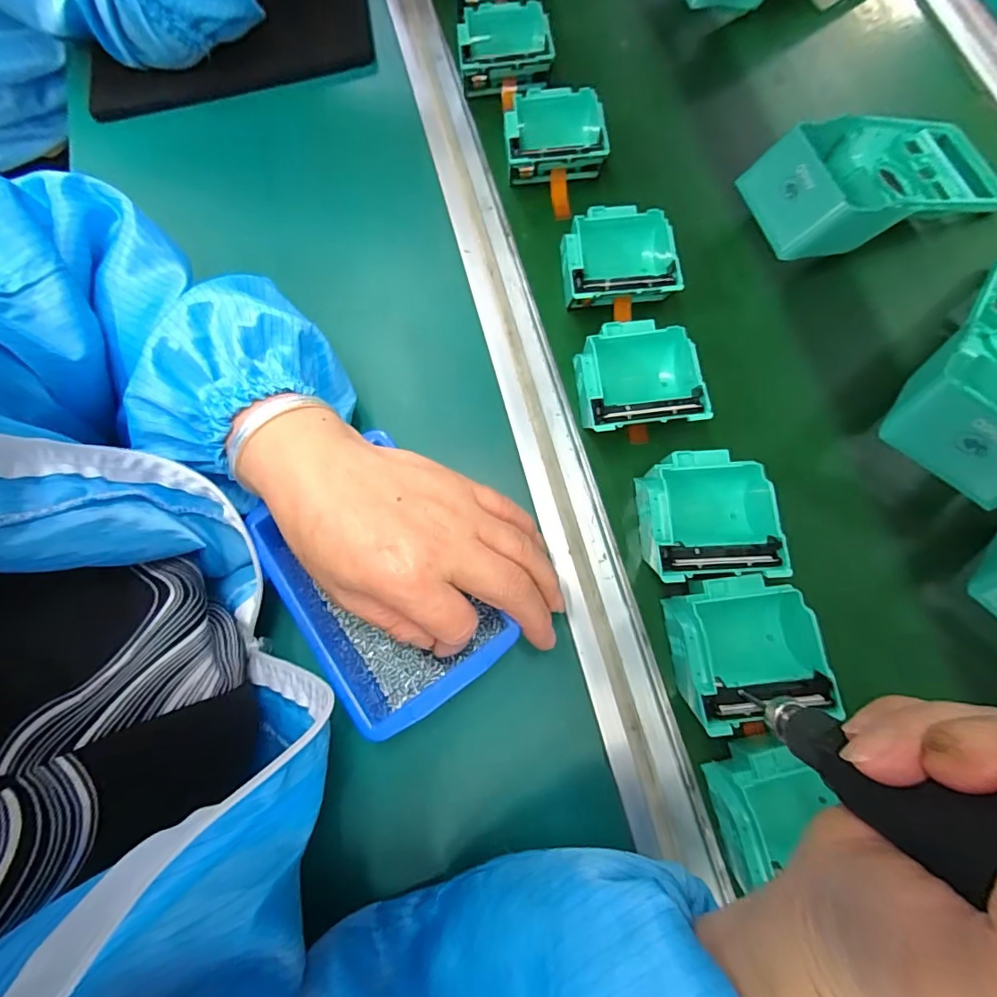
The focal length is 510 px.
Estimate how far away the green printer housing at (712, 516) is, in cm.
31.5
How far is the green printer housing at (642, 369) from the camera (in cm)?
33.9
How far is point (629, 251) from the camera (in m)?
0.35
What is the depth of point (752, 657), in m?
0.27
